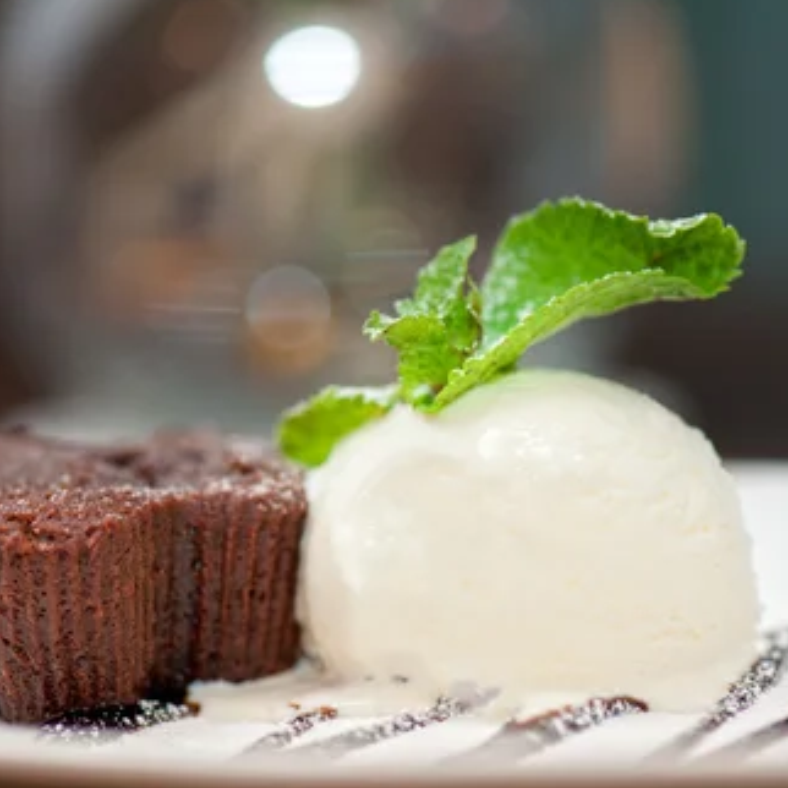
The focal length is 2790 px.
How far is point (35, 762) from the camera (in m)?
0.284
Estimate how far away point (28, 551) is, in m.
0.337
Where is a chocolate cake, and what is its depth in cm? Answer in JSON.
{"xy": [55, 568], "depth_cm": 33.8}
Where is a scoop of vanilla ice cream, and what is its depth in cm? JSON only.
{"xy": [529, 549], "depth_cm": 35.1}
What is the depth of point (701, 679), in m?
0.352
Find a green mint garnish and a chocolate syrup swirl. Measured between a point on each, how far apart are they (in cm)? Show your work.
Green mint garnish: at (520, 307), depth ≈ 37.8 cm
Chocolate syrup swirl: at (622, 706), depth ≈ 33.8 cm
Difference across the image ≈ 5.2 cm
Depth difference = 37.8 − 33.8 = 4.0 cm
Distance = √(difference across the image² + depth difference²) = √(5.2² + 4.0²) = 6.6 cm
